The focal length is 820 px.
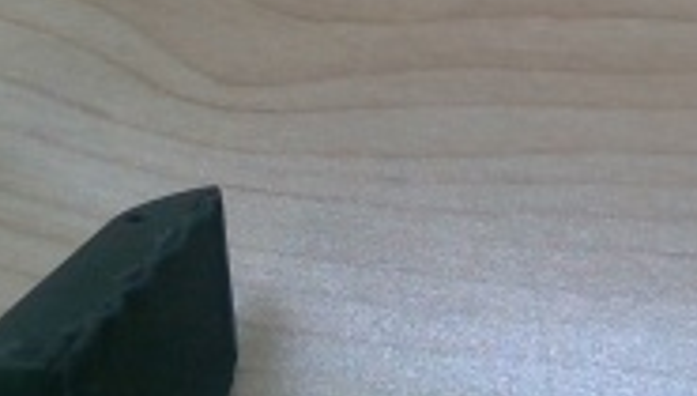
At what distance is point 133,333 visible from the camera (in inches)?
2.81

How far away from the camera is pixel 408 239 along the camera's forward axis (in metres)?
0.11

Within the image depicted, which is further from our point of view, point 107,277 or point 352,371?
point 352,371

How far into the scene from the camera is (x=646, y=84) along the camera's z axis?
0.385 feet

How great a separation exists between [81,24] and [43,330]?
8.2 centimetres

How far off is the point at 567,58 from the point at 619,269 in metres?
0.04

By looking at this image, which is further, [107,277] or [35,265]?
[35,265]

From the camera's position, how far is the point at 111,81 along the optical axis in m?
0.13

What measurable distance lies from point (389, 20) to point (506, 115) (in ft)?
0.08

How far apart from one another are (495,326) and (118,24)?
77 millimetres

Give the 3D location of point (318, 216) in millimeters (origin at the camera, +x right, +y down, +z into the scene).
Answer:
(-4, 3, 115)

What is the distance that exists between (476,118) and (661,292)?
3.6 cm

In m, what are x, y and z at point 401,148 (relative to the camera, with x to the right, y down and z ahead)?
(0.008, -0.007, 0.118)

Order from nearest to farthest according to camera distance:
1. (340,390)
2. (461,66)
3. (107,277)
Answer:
(107,277) < (340,390) < (461,66)

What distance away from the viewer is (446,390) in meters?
0.10

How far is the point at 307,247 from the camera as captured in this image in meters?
0.11

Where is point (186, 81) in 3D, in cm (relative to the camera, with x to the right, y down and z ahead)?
(-2.4, -1.8, 12.9)

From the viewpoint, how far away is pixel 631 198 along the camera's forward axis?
109mm

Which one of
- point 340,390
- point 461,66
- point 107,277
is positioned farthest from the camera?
point 461,66

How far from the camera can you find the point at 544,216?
110 millimetres

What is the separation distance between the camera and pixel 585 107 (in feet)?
0.38

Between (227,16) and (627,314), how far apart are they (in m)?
0.08

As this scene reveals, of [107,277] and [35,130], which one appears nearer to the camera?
[107,277]
